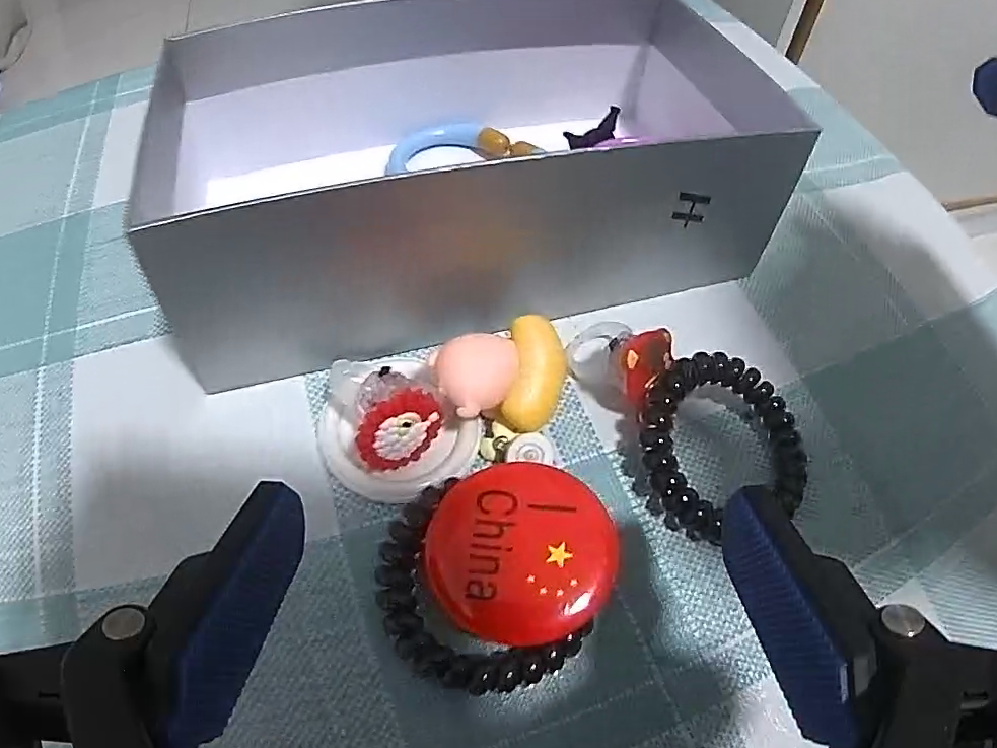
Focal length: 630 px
So in this shot, is the red round badge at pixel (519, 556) right or left of the grey box at pixel (283, 259)?
A) right B) left
A)
is the red round badge too wide for a gripper opening of 3 centimetres?
A) Yes B) No
A)
Up or down in the image: which way must the grey box at pixel (283, 259) move to reach the red round badge?
A) up B) down
B)
